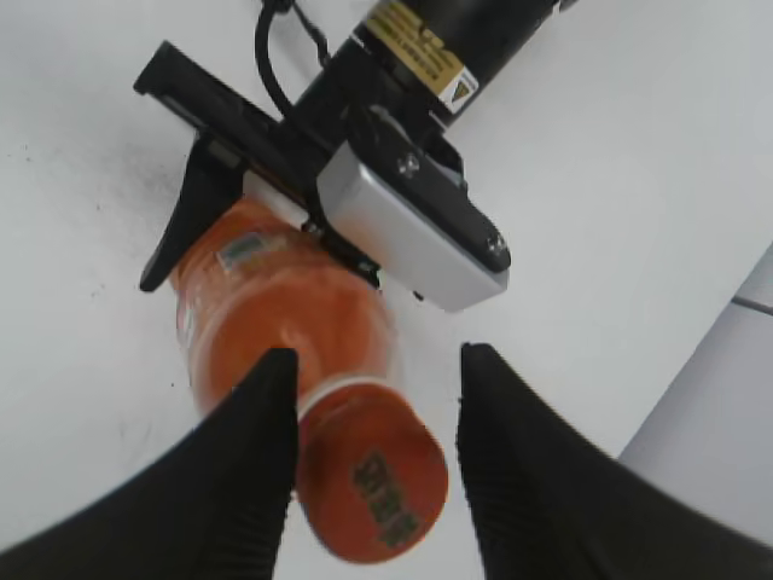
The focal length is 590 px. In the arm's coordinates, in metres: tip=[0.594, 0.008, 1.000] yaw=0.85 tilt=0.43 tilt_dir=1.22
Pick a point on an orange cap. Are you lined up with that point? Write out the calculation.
Orange cap: pixel (371, 468)
Spot straight below the gripper: (383, 392)
Error right in the picture ≈ -0.008 m
Error up in the picture ≈ -0.007 m
Picture right, in the arm's axes = (cos(yaw), sin(yaw)) = (cos(0.85), sin(0.85)) = (0.660, 0.751)
Picture up, in the arm's axes = (-sin(yaw), cos(yaw)) = (-0.751, 0.660)
Move = error right × picture right + error up × picture up = -0.008 × (0.660, 0.751) + (-0.007) × (-0.751, 0.660) = (0.000, -0.011) m
New position = tip + move = (0.594, 0.008) + (0.000, -0.011) = (0.594, -0.003) m
Length of the move = √(0.000² + (-0.011)²) = 0.011 m
Lined up (within 0.02 m)? 0.011 < 0.02, so yes
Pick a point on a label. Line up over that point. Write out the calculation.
Label: pixel (393, 23)
Spot straight below the gripper: (383, 392)
Error right in the picture ≈ 0.056 m
Error up in the picture ≈ 0.085 m
Picture right, in the arm's axes = (cos(yaw), sin(yaw)) = (cos(0.85), sin(0.85)) = (0.660, 0.751)
Picture up, in the arm's axes = (-sin(yaw), cos(yaw)) = (-0.751, 0.660)
Move = error right × picture right + error up × picture up = 0.056 × (0.660, 0.751) + 0.085 × (-0.751, 0.660) = (-0.027, 0.098) m
New position = tip + move = (0.594, 0.008) + (-0.027, 0.098) = (0.567, 0.106) m
Length of the move = √((-0.027)² + 0.098²) = 0.102 m
Lined up before moving (within 0.02 m)? 0.102 ≥ 0.02, so no
